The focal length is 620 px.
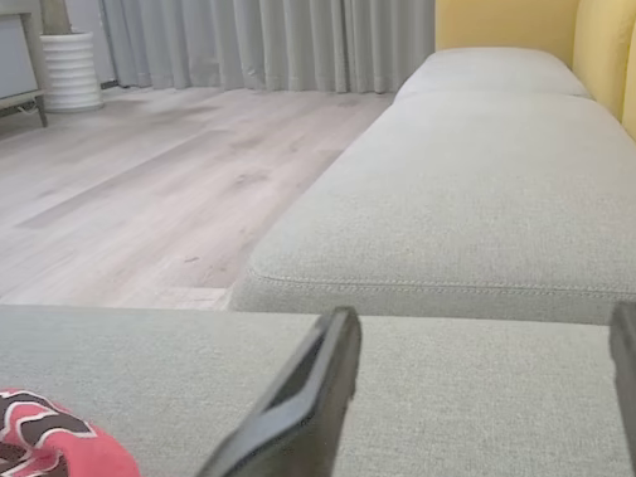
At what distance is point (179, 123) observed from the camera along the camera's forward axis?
3.13 metres

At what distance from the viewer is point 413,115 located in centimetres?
126.4

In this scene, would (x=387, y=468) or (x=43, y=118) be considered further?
(x=43, y=118)

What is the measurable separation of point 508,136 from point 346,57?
9.640 ft

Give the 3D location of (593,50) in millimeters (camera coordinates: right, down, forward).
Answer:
(851, -597, 1833)

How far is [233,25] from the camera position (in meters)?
3.94

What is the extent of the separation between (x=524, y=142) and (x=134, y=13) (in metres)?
3.56

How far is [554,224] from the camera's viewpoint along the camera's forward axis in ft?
2.16

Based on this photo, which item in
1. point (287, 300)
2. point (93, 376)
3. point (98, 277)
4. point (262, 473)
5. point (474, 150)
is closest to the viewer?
point (262, 473)

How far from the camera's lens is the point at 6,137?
3.03 meters

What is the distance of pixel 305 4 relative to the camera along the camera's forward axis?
3770mm

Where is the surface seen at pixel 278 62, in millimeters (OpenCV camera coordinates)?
(-211, -1049, 3934)

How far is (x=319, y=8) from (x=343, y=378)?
3897 millimetres

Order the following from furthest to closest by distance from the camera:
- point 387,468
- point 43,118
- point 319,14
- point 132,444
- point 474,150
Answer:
1. point 319,14
2. point 43,118
3. point 474,150
4. point 132,444
5. point 387,468

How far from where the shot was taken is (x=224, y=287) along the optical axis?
1.46 m

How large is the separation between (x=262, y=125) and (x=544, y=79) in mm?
1555

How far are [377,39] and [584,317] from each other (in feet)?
11.11

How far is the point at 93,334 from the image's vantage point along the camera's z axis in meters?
0.49

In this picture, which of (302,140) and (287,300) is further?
(302,140)

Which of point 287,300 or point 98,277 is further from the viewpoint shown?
point 98,277

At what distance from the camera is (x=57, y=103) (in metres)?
3.42

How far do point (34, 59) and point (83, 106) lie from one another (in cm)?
42.0

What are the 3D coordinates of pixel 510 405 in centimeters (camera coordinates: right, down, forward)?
(11.0, 9.7, 34.2)
